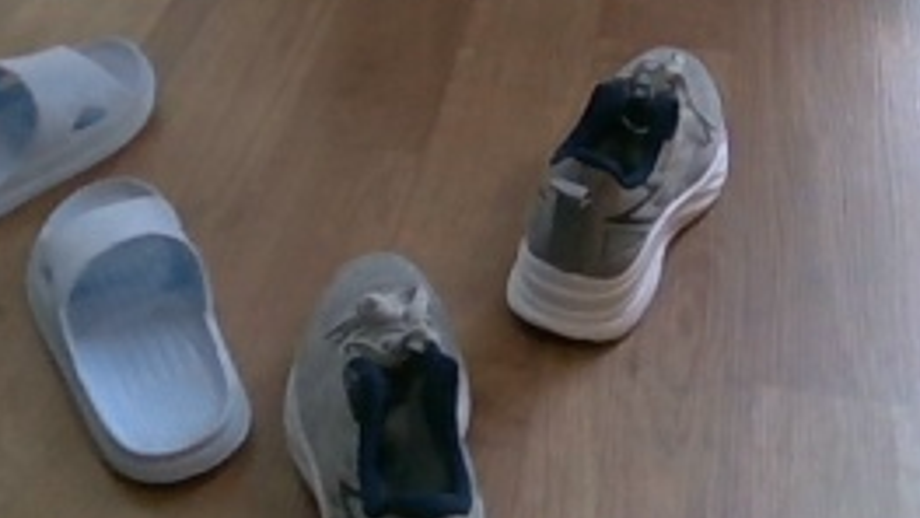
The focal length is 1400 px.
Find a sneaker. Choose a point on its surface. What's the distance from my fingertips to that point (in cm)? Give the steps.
Where the fingertips would meet: at (535, 388), depth ≈ 10.0 cm
Sneaker: at (376, 383), depth ≈ 61.4 cm
Forward = object depth - fingertip depth = 61.4 - 10.0 = 51.4 cm
Right of the fingertips ≈ -3.0 cm
Down from the fingertips ≈ 11.3 cm
Distance = √(forward² + right² + down²) = √(51.4² + (-3.0)² + 11.3²) = 52.7 cm
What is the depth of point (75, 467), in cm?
74.8
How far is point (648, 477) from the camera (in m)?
0.74
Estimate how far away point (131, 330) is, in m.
0.80
